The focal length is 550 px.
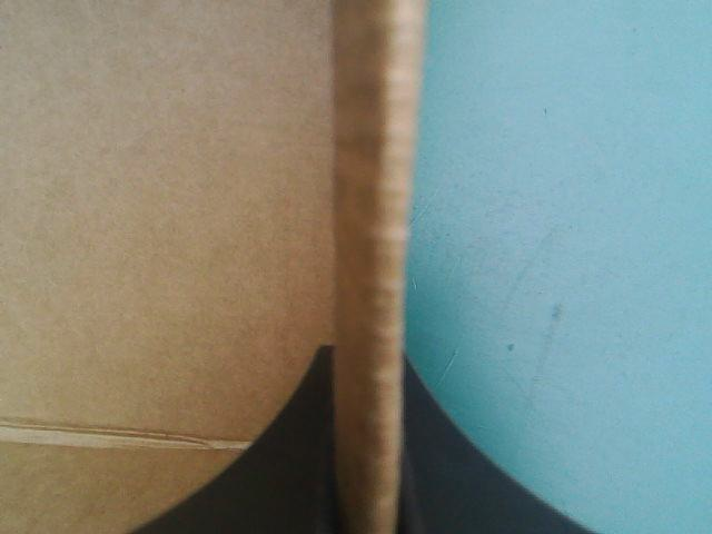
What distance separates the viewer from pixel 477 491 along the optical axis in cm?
6.9

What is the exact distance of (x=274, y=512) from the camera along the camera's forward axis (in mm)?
62

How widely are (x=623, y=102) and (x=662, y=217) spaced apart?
0.086m

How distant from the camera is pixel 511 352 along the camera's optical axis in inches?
14.27

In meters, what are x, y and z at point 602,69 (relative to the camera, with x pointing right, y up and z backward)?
(0.178, 0.123, -0.398)

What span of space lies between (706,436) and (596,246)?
0.423 feet

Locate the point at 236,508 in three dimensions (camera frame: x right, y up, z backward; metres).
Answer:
(-0.014, -0.031, -0.063)

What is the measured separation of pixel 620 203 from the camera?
0.372m

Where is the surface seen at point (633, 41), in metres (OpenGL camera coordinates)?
(0.200, 0.143, -0.398)

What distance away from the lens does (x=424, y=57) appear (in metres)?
0.428

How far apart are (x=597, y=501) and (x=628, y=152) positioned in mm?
225

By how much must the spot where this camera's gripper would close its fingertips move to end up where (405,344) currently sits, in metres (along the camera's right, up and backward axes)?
(0.033, -0.038, -0.254)

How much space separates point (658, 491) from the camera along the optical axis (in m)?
0.328

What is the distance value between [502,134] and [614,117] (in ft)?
0.250

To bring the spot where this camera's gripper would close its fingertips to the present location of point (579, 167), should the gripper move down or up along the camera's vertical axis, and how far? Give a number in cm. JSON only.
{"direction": "up", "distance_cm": 8.3}

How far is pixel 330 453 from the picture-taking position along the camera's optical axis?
8.0 cm

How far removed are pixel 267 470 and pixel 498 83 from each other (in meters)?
0.386

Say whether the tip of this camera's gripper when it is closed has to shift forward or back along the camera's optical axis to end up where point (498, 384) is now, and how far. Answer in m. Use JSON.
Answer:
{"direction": "forward", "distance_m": 0.236}

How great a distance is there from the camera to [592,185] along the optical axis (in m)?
0.379

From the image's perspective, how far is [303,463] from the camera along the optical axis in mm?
75

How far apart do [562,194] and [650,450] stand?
0.169m

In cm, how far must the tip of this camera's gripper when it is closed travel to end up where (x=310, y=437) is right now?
4.1
